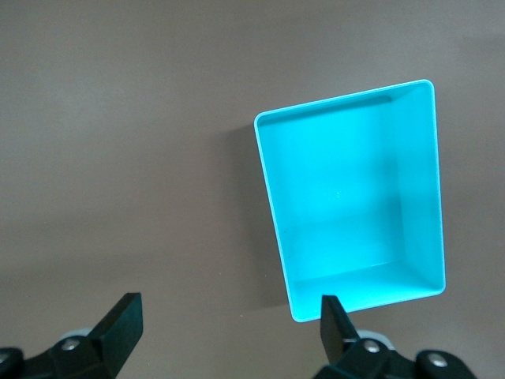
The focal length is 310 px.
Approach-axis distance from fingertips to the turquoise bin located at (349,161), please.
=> 0.360 m.
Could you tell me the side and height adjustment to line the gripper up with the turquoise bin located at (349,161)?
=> 0.175 m right, 0.068 m up.
